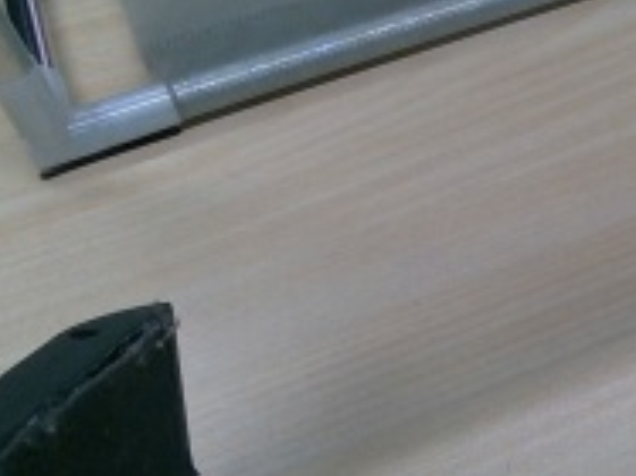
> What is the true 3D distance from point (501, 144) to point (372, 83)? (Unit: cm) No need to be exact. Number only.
4
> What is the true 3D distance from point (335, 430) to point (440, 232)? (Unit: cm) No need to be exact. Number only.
5
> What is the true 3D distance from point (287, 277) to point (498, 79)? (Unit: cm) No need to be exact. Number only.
8
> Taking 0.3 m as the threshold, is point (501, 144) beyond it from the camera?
No.
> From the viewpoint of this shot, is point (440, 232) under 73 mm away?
No.
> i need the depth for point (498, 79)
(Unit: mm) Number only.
197
